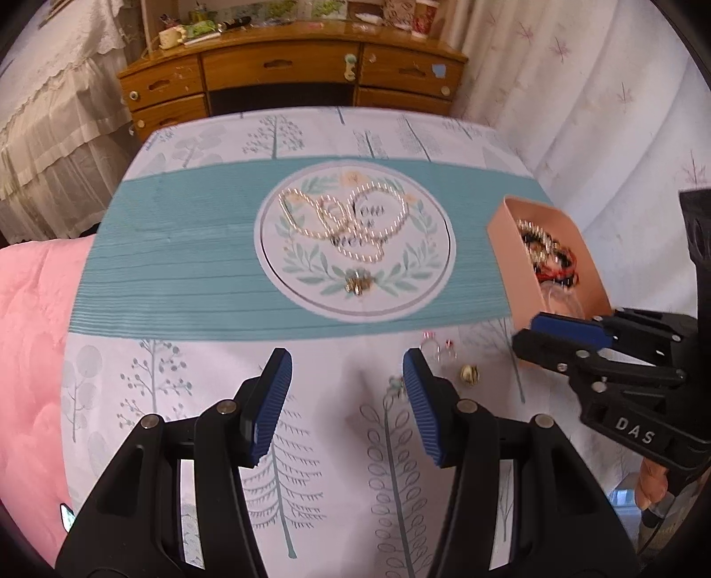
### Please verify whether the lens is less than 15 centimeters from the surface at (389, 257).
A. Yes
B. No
B

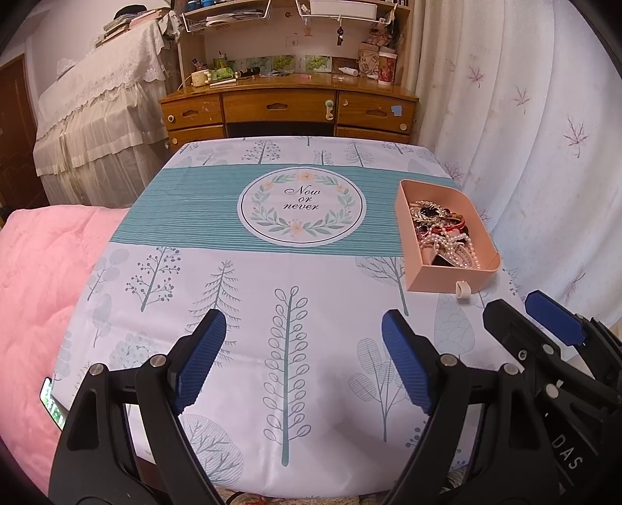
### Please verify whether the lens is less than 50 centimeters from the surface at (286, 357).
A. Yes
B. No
A

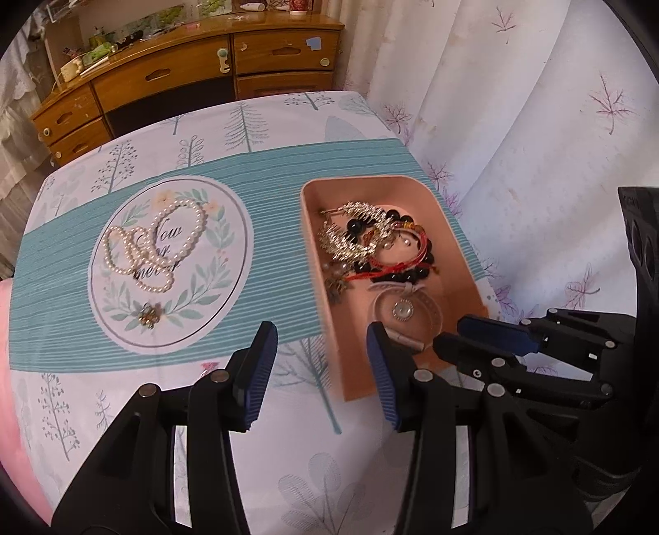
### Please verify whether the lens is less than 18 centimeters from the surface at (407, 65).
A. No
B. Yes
A

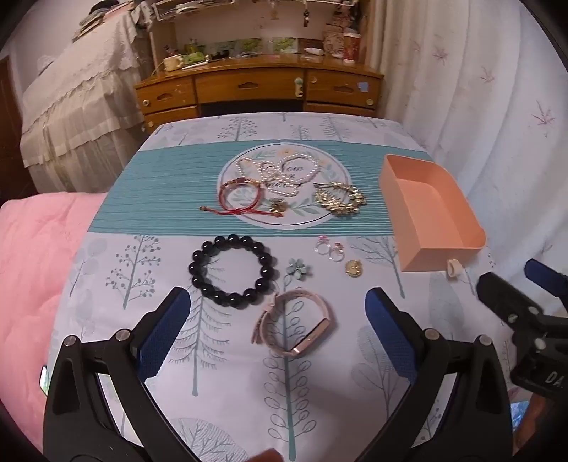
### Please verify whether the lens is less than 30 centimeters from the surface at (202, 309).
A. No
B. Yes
B

